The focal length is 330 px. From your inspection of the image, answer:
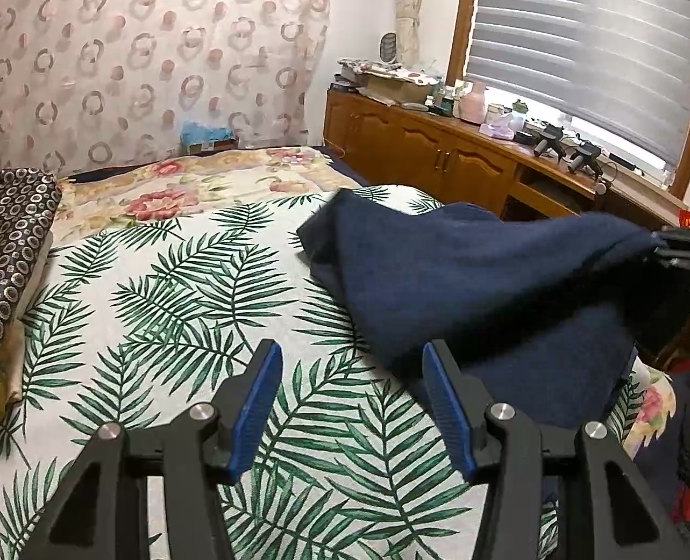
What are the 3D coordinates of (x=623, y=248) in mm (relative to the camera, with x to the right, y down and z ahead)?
(208, -21, 182)

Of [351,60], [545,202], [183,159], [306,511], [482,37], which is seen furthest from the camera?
[351,60]

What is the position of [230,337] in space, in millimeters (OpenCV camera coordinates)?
(-91, 46, 248)

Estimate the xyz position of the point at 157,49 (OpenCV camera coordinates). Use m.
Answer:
(-1.070, -1.268, 1.289)

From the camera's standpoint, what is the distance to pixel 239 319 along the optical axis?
0.871 ft

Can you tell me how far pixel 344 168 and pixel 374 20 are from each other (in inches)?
57.83

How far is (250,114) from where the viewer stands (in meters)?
1.836

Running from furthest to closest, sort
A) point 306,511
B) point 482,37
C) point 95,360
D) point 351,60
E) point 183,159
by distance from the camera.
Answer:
point 351,60, point 482,37, point 183,159, point 95,360, point 306,511

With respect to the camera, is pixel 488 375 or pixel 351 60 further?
pixel 351 60

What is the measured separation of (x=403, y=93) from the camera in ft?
5.124

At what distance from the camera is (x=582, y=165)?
1027 mm

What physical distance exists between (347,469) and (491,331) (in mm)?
136

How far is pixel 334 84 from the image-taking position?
198.6 centimetres

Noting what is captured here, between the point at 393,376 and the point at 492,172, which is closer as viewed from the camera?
the point at 393,376

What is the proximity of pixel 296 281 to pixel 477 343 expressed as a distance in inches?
6.89

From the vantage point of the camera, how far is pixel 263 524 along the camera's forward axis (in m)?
0.143

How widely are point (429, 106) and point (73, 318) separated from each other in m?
1.852

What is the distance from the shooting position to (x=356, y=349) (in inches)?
10.10

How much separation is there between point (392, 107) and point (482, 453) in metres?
1.831

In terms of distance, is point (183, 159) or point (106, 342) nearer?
point (106, 342)

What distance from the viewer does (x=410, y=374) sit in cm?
23.3

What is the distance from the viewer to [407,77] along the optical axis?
1.585 metres

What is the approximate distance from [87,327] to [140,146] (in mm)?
1857
